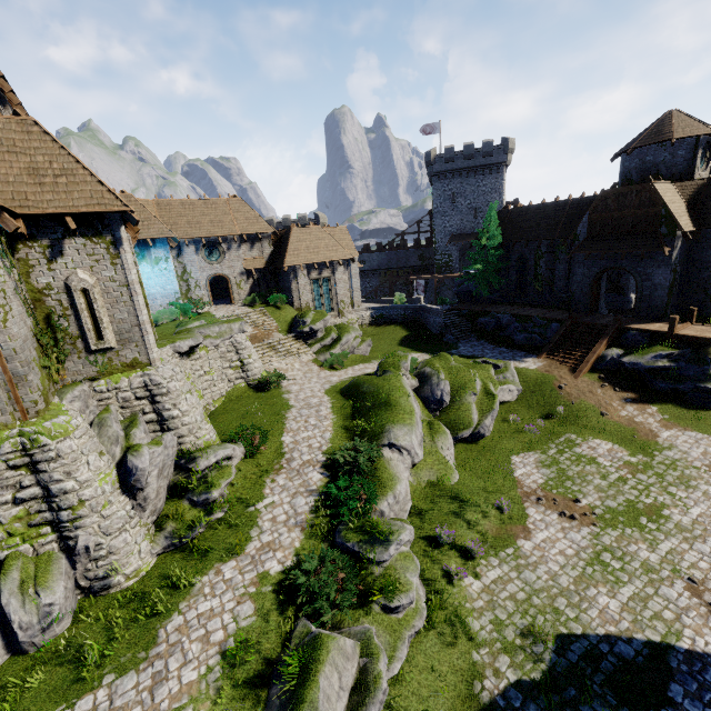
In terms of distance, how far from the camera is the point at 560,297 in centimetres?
3253

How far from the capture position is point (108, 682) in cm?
817

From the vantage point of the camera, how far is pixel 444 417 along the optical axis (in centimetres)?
2006

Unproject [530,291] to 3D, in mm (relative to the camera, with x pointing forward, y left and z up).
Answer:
(35156, -17303, 6317)

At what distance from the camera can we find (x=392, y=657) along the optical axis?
893cm

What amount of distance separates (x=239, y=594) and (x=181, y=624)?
4.84ft

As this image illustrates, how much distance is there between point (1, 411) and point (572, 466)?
70.5 ft

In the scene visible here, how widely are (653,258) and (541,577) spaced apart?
23.2 metres

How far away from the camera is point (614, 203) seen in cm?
2511

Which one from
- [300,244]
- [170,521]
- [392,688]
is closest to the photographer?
[392,688]

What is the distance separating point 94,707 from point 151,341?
10.4 m

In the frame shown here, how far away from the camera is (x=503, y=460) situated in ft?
58.7

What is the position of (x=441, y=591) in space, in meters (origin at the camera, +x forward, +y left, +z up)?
(10.97, -2.66, -7.28)

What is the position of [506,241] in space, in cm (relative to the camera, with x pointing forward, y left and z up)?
(3547, -1502, 1136)

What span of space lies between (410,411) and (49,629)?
13617mm

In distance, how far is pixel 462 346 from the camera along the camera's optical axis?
1190 inches

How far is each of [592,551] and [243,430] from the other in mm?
14307

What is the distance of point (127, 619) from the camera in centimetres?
953

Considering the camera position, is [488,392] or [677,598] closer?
[677,598]

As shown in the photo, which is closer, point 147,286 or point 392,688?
point 392,688

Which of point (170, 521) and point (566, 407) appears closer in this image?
point (170, 521)

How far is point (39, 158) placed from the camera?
454 inches

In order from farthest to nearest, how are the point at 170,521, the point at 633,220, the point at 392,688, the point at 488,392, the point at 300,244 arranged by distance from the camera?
1. the point at 300,244
2. the point at 633,220
3. the point at 488,392
4. the point at 170,521
5. the point at 392,688
